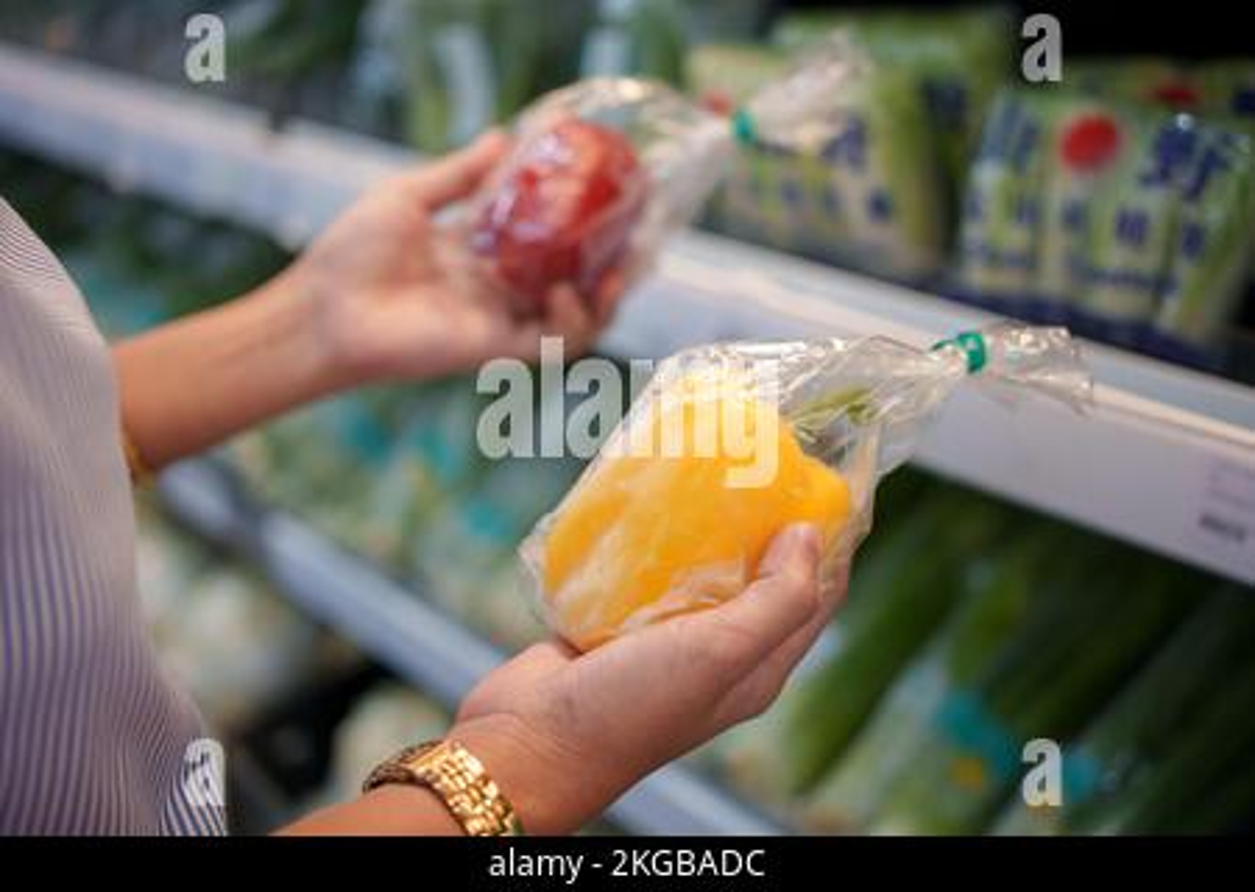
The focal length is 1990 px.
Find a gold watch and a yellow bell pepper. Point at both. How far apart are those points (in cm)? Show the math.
Gold watch: pixel (453, 787), depth ~ 68.5 cm
Yellow bell pepper: pixel (681, 511), depth ~ 72.1 cm
Offset across the image ~ 12.3 cm
Depth offset = 72.1 - 68.5 = 3.6 cm
Distance = sqrt(offset across the image**2 + depth offset**2) = sqrt(12.3**2 + 3.6**2) = 12.8 cm
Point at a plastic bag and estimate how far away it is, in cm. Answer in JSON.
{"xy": [757, 464], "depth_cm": 71.8}
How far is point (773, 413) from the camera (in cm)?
72.6
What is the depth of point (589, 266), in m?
0.98
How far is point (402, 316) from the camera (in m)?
1.00
